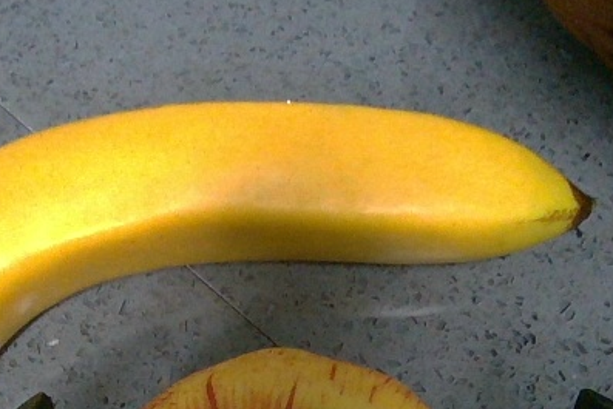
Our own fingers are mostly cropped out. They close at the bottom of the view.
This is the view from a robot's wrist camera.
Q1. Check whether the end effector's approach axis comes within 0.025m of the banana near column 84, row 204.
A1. no

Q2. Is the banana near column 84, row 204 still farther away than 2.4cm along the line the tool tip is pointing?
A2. yes

